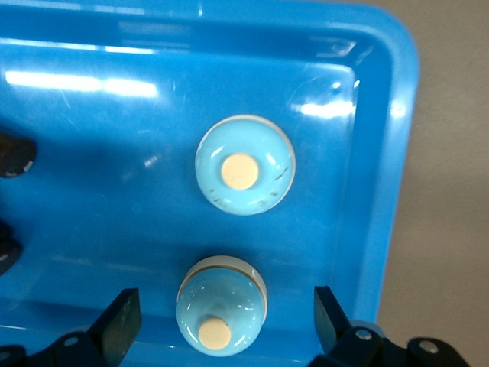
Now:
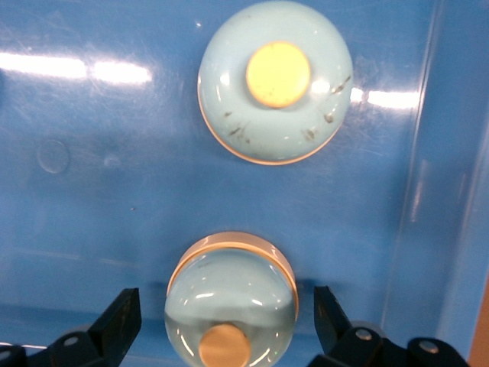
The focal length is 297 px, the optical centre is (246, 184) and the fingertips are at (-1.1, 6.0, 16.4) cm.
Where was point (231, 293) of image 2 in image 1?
[219, 298]
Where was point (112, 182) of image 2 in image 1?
[137, 221]
